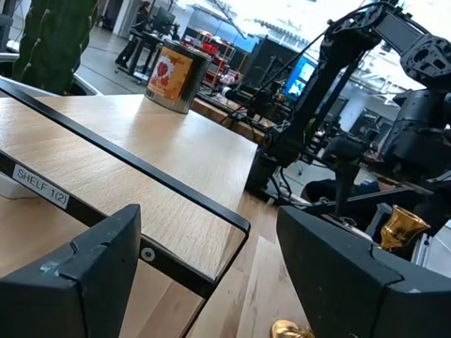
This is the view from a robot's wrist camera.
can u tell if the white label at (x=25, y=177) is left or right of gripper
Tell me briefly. Aligning the TCP with the white label at (x=25, y=177) requires a shift to the left.
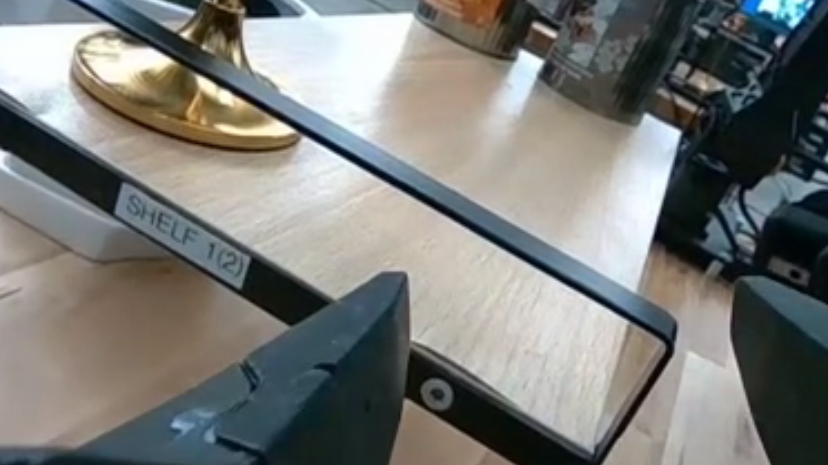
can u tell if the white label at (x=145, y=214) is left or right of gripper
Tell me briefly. Aligning the TCP with the white label at (x=145, y=214) requires a shift to the left.
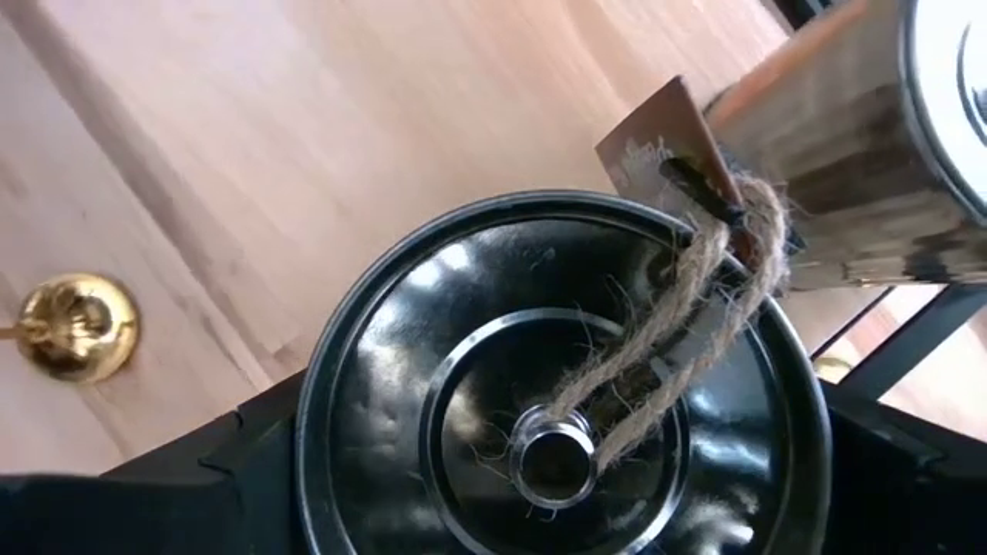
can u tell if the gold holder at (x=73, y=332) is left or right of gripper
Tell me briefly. Aligning the TCP with the gold holder at (x=73, y=332) requires a shift to the left.
